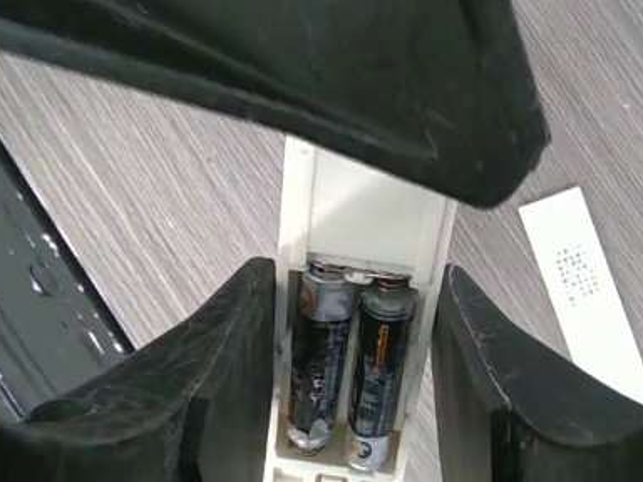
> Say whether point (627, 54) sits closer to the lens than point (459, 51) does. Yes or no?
no
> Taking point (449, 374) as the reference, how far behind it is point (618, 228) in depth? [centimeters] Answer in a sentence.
Point (618, 228) is farther from the camera than point (449, 374) by 20.7 centimeters.
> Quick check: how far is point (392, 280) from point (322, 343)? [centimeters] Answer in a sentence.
The Euclidean distance from point (392, 280) to point (322, 343) measures 1.8 centimeters.
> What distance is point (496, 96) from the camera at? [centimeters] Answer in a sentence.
Along the camera's viewing axis, point (496, 96) is 7.9 centimeters out.
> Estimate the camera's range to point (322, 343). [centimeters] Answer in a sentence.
In this image, the depth of point (322, 343) is roughly 13.3 centimeters.
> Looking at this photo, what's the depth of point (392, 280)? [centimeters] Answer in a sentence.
Looking through the camera, point (392, 280) is about 12.7 centimeters away.
